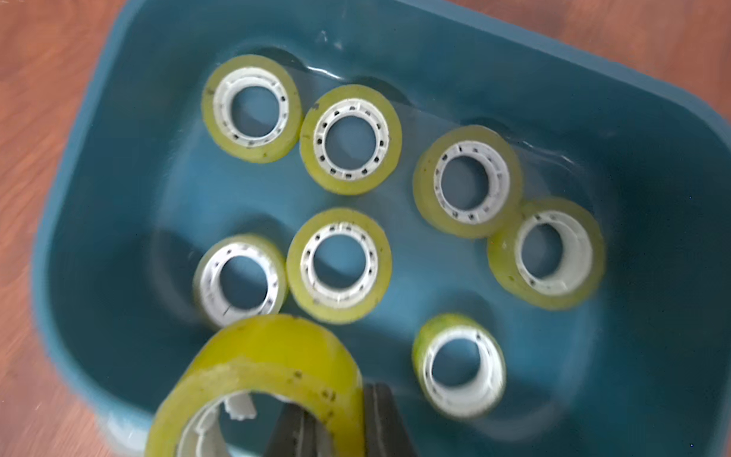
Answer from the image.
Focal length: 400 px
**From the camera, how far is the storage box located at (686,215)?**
0.174m.

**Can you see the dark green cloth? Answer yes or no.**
No.

